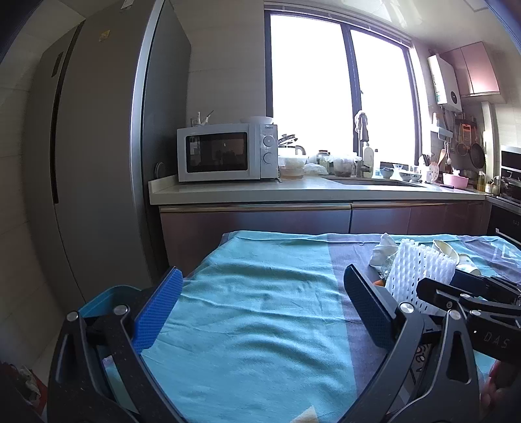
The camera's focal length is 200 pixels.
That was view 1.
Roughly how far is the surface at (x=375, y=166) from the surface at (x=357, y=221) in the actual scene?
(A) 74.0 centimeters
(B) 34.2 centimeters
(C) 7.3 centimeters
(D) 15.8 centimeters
A

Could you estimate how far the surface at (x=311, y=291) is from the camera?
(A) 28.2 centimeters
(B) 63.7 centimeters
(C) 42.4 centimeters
A

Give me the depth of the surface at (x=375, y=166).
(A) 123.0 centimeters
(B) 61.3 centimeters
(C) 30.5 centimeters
A

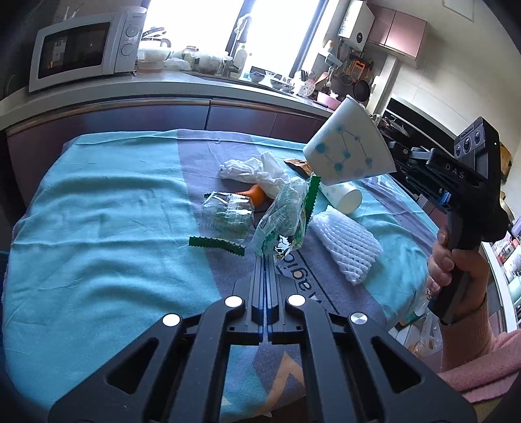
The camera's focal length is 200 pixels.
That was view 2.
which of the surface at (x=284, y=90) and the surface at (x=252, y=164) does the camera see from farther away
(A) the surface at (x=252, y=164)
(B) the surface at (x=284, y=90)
B

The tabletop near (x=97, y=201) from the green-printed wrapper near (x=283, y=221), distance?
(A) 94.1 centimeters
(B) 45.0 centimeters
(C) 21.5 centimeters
C

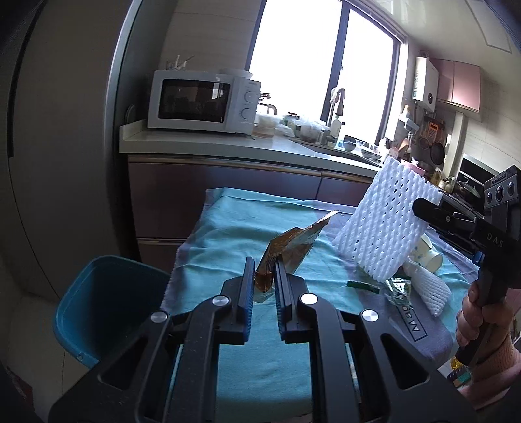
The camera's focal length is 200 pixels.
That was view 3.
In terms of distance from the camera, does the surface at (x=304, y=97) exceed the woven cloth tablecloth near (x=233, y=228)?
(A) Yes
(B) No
A

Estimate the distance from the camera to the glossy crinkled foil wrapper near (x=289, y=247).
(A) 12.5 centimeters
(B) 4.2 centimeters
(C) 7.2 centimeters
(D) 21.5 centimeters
A

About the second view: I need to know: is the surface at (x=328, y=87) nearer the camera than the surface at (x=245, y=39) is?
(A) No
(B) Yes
A

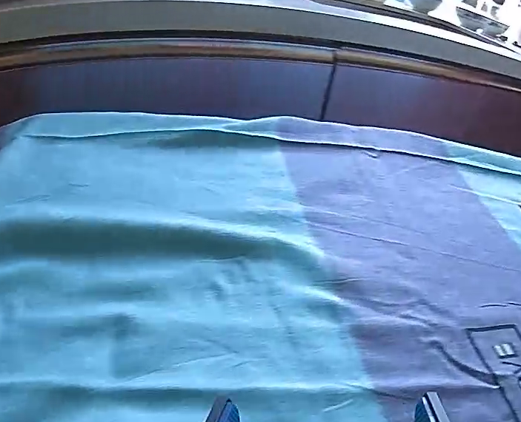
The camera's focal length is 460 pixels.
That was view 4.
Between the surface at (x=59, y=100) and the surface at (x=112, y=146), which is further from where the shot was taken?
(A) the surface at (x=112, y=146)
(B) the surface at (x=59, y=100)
B

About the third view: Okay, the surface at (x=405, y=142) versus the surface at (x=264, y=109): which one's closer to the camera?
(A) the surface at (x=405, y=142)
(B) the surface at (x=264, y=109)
B

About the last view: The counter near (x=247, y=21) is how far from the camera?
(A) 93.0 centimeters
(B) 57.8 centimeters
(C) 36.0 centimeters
B

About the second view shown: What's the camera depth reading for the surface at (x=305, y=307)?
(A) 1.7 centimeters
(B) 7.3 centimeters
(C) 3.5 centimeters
B

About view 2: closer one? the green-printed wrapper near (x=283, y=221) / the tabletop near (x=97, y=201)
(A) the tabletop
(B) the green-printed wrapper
B

